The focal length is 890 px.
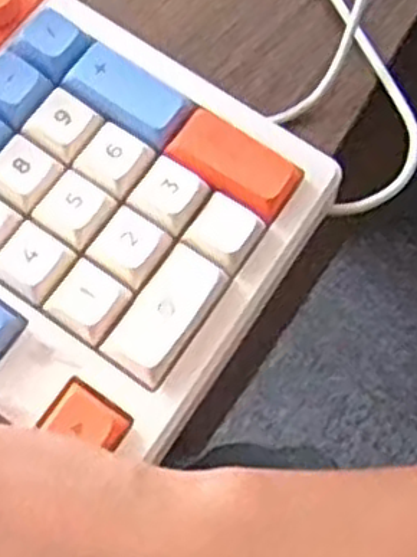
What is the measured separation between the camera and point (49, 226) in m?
0.245

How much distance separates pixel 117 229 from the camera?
246 millimetres

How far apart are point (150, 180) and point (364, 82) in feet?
0.292

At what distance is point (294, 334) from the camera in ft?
3.418

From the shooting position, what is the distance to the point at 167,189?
0.247 m

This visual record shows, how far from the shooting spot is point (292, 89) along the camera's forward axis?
29.2 cm

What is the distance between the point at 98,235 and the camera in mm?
247

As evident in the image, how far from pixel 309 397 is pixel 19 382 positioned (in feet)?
2.691

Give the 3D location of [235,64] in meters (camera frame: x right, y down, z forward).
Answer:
(0.009, -0.073, 0.296)

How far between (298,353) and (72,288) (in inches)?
32.25

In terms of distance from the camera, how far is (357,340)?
1.055m

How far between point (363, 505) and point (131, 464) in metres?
0.054

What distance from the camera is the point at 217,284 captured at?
0.795 ft

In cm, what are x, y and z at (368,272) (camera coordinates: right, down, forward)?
(19.5, -0.9, 109.3)

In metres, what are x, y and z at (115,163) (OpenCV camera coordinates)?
(-0.026, -0.033, 0.250)

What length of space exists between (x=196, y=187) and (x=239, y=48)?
0.245 ft

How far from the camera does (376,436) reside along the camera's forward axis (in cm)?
102.0
